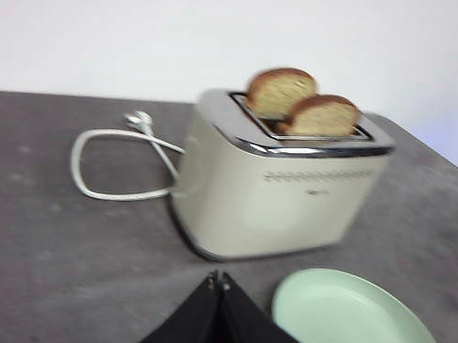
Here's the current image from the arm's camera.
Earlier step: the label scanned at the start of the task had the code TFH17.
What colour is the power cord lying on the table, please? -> The power cord is white.
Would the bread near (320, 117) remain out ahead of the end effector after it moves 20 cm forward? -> yes
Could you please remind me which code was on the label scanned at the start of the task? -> The code on the scanned label was TFH17.
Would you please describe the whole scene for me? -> A cream toaster with two slices of bread sticking out of its top stands on a dark grey surface, with its white cord and plug lying to the left. A pale green plate sits in front of it, and the dark tip of a gripper shows at the bottom edge. The background is a plain, light wall.
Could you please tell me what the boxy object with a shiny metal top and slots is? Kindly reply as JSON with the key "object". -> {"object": "toaster"}
